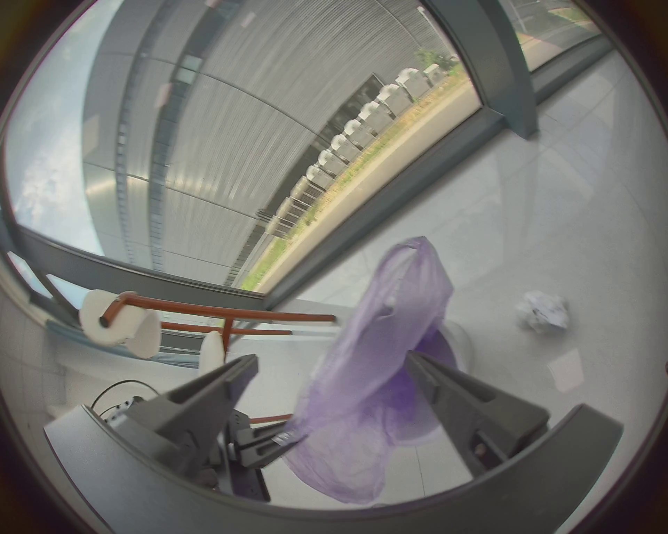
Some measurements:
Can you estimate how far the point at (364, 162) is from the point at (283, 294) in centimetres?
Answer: 75.0 cm.
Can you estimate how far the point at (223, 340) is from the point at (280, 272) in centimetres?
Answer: 52.4 cm.
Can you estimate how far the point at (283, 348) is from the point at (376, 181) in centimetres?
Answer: 89.8 cm.
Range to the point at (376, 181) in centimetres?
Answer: 56.2 cm.
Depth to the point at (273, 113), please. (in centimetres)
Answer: 36.4 cm.
